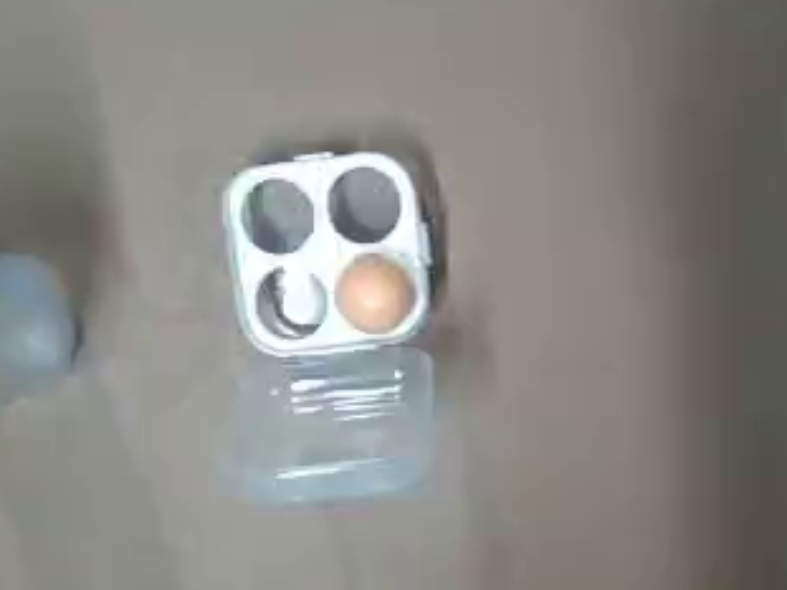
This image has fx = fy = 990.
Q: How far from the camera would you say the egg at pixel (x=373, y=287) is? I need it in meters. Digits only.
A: 0.514
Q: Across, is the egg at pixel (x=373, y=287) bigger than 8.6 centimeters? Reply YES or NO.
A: NO
